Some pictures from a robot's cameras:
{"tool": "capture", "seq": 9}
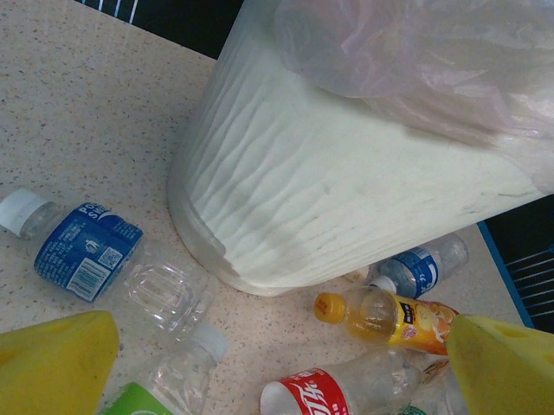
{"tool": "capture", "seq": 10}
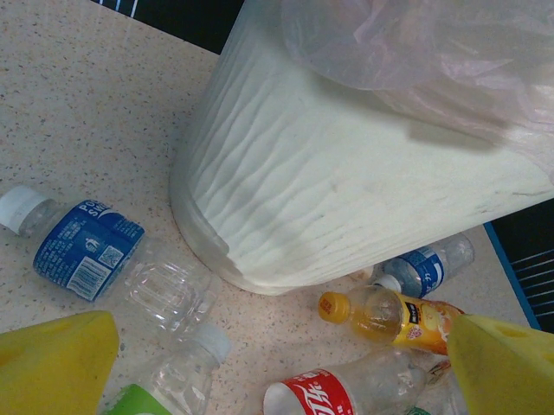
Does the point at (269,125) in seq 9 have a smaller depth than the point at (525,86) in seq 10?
Nope

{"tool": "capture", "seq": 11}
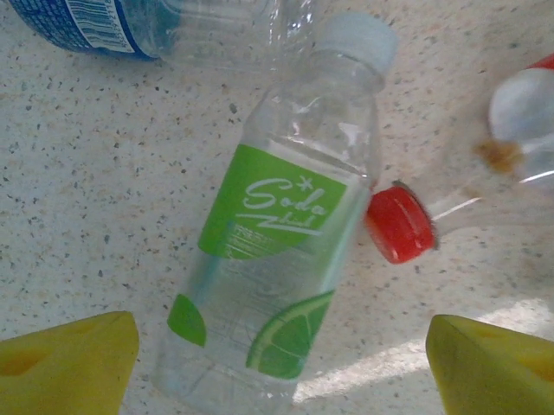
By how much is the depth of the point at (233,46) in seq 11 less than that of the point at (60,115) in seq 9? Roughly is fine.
15 cm

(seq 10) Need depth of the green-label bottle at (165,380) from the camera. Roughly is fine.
21 cm

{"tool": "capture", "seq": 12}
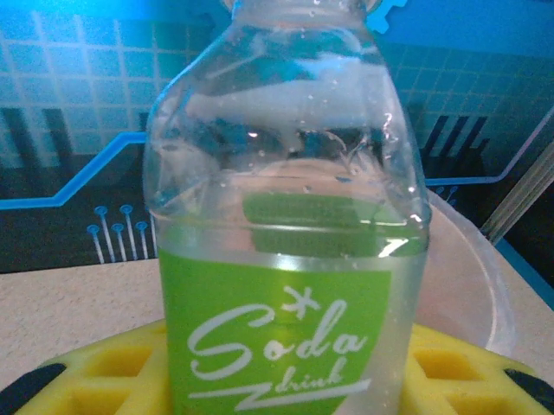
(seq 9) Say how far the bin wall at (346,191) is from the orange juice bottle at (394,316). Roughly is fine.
23 cm

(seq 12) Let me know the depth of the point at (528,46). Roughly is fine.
52 cm

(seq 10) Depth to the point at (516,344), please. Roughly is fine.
7 cm

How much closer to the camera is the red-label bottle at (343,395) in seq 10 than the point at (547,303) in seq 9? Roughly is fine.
39 cm

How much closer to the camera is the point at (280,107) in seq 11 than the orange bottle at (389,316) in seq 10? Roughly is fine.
23 cm

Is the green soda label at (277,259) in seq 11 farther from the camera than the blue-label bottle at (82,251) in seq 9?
Nope

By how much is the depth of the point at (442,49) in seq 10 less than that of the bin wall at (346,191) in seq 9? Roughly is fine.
9 cm

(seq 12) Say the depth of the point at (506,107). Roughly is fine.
59 cm

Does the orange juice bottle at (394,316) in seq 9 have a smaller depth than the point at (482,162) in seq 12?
Yep

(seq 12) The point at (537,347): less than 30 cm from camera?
Nope

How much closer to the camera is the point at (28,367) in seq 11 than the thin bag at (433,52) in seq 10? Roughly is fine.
4 cm

